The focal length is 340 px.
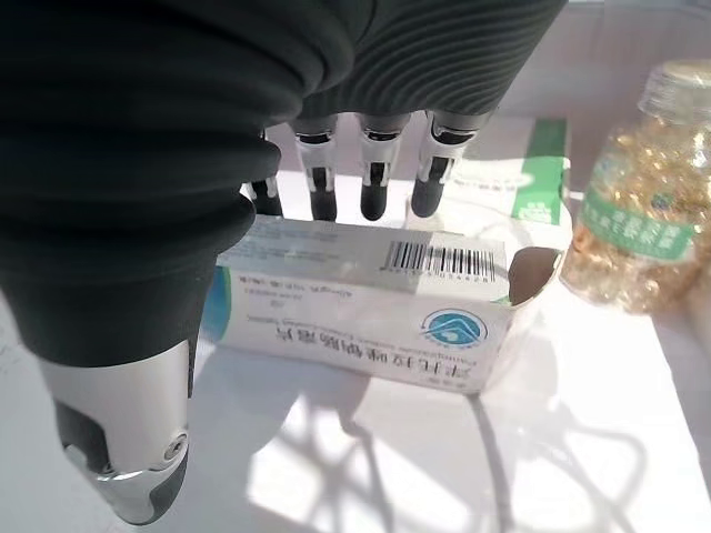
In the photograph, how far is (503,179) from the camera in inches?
8.16

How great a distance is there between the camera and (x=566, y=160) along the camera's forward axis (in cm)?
21.5
